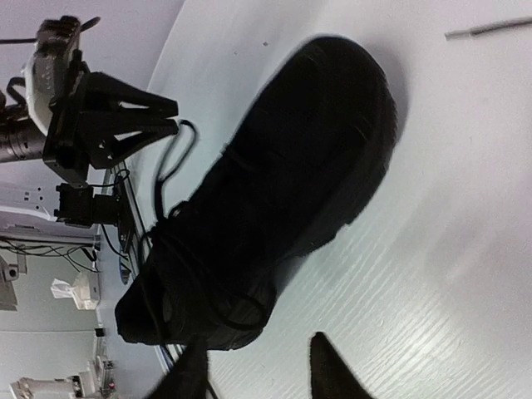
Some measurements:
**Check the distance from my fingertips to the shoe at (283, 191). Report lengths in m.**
0.077m, roughly.

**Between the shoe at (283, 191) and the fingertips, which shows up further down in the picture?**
The fingertips are further down in the picture.

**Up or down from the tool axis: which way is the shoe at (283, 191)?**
Move the gripper up.

